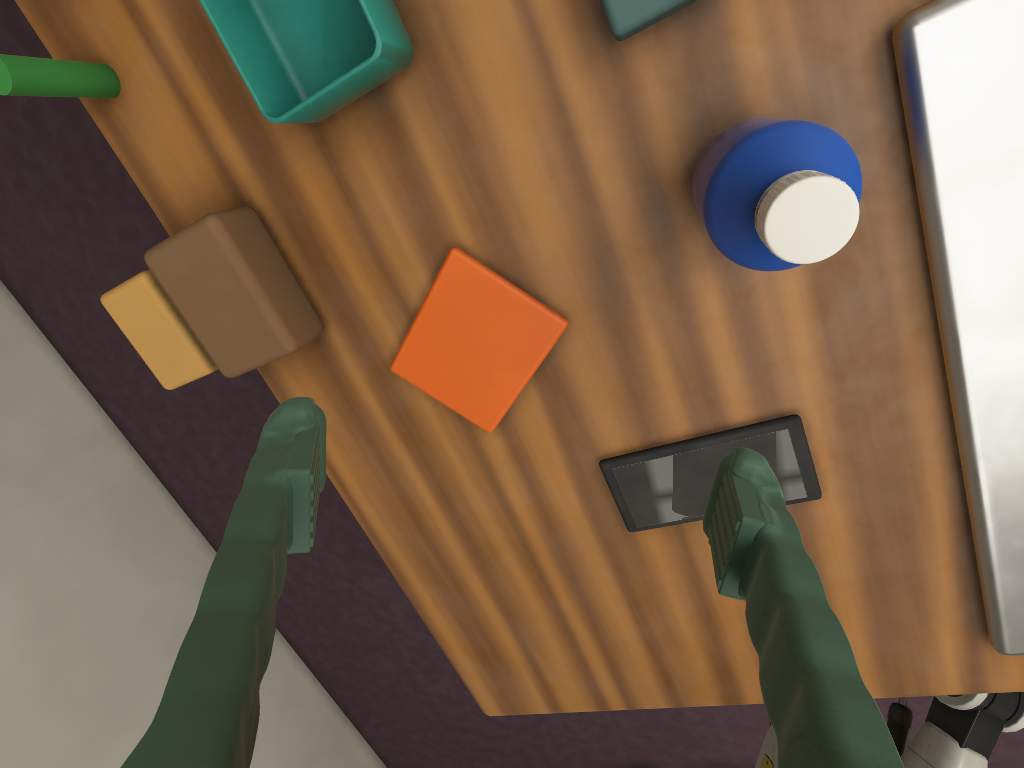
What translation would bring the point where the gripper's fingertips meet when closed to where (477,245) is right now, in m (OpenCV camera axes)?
(-0.027, -0.125, 0.199)

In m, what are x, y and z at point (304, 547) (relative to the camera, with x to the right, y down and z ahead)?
(-0.055, 0.043, 0.139)

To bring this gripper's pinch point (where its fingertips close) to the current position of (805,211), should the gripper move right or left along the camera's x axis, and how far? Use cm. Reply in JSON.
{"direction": "right", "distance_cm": 10.4}

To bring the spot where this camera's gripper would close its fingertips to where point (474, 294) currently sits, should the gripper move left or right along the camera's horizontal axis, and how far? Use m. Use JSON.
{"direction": "left", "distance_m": 0.030}

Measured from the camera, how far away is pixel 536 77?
0.318m

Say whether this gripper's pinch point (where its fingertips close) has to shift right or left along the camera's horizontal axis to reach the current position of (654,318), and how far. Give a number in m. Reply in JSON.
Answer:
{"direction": "right", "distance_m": 0.096}

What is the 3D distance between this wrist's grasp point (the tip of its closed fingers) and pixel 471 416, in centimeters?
25.8

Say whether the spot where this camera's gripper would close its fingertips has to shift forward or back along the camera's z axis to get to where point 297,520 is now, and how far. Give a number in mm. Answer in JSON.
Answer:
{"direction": "back", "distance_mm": 39}

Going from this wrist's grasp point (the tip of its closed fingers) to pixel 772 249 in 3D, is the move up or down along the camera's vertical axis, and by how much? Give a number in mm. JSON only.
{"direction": "up", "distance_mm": 78}

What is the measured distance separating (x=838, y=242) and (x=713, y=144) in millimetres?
127

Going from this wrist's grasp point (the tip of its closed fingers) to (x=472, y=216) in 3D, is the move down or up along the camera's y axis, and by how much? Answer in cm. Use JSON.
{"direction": "up", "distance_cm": 14.3}

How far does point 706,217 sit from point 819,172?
0.191ft

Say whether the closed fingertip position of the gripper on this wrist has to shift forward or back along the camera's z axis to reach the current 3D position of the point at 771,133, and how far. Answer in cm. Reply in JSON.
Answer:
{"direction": "forward", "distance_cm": 5.1}

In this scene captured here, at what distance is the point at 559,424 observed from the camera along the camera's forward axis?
42.4cm

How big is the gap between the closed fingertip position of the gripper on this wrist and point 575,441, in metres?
0.258

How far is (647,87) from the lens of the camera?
0.308 meters

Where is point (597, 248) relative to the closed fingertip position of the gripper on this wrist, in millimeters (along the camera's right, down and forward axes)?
(55, -118, 180)

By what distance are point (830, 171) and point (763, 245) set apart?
0.120 feet

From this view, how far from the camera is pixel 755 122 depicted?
26.4 centimetres

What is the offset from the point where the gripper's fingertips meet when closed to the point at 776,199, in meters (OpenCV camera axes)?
(0.094, -0.095, 0.019)
